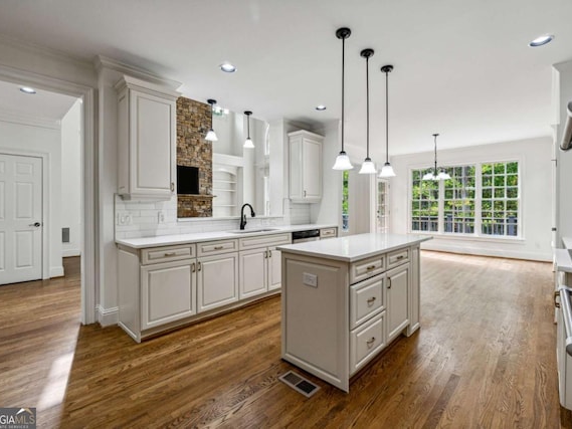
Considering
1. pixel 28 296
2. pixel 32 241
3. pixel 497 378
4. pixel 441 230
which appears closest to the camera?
pixel 497 378

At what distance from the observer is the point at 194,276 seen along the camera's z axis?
116 inches

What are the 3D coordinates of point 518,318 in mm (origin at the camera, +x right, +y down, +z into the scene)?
(2485, 1118, 3067)

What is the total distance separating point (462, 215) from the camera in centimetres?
722

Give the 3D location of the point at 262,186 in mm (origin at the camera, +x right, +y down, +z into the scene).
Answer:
(-526, -649, 6774)

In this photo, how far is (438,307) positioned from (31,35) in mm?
4804

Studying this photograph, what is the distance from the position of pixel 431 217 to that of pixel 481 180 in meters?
1.44

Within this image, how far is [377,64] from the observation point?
9.72 ft

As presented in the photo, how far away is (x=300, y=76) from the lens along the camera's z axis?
3259 millimetres

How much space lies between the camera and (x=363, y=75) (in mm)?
3216

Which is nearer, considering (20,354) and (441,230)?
(20,354)

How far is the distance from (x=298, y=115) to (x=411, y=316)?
10.8 feet

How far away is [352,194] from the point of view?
7469 mm

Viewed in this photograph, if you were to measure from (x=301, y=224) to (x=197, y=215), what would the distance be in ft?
8.30

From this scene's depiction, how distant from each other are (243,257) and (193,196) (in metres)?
3.26

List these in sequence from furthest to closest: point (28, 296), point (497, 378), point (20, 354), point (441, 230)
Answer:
point (441, 230) → point (28, 296) → point (20, 354) → point (497, 378)

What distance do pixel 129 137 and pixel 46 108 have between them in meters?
2.51

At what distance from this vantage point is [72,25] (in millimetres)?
2352

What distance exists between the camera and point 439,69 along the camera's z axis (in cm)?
306

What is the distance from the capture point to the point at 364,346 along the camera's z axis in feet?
6.65

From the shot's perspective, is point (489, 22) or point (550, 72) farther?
point (550, 72)

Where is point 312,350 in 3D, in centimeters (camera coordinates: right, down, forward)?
(19, 96, 207)

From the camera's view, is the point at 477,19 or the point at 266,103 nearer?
the point at 477,19
